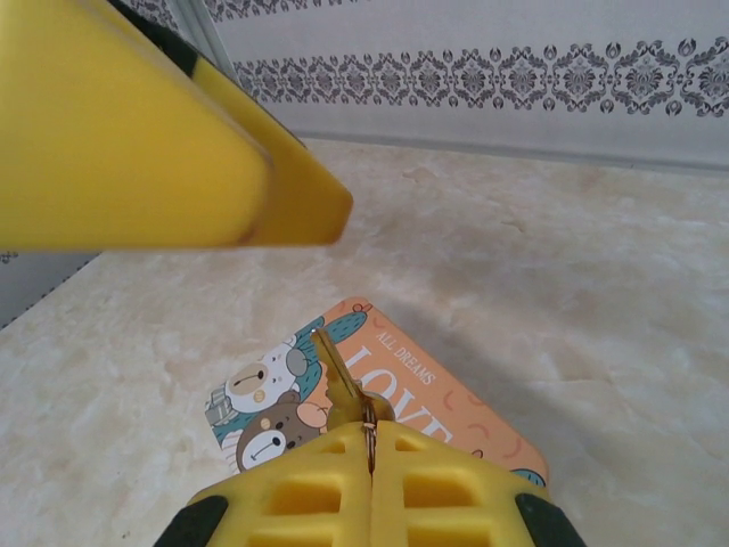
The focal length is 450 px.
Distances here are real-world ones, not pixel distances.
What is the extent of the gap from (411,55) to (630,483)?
50.8 cm

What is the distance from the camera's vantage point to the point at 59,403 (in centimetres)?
42.8

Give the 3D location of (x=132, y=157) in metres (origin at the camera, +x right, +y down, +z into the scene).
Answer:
(-0.028, -0.015, 0.054)

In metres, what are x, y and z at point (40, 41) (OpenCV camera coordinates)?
(-0.034, -0.025, 0.046)

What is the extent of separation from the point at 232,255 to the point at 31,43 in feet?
1.637

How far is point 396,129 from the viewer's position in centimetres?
64.6

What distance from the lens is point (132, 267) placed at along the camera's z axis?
0.572 m

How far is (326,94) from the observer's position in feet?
2.233

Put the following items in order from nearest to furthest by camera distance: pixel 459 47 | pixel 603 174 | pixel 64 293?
pixel 603 174, pixel 459 47, pixel 64 293

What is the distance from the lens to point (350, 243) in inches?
19.10

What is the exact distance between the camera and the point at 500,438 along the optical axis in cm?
22.1

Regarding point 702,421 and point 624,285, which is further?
point 624,285

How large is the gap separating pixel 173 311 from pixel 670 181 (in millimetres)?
517

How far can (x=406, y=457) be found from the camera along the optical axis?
0.075 m

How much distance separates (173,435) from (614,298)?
37.0 cm

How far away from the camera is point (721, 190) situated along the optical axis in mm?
396

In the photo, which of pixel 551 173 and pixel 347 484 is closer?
pixel 347 484
